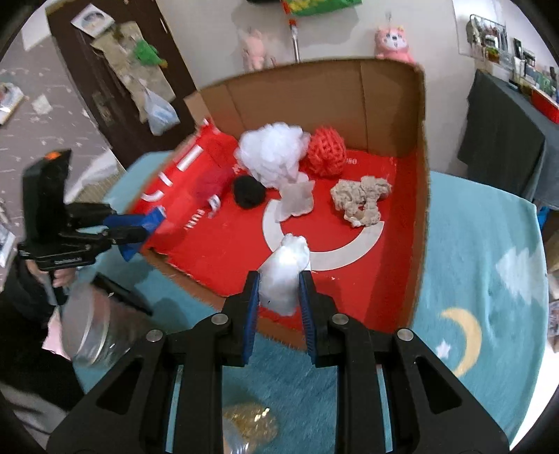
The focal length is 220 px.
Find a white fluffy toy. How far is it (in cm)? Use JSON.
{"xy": [285, 275], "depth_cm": 11.2}
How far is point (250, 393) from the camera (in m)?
0.141
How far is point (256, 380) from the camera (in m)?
0.148
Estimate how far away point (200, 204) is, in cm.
31.5
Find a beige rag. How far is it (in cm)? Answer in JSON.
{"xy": [361, 199], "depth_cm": 21.2}
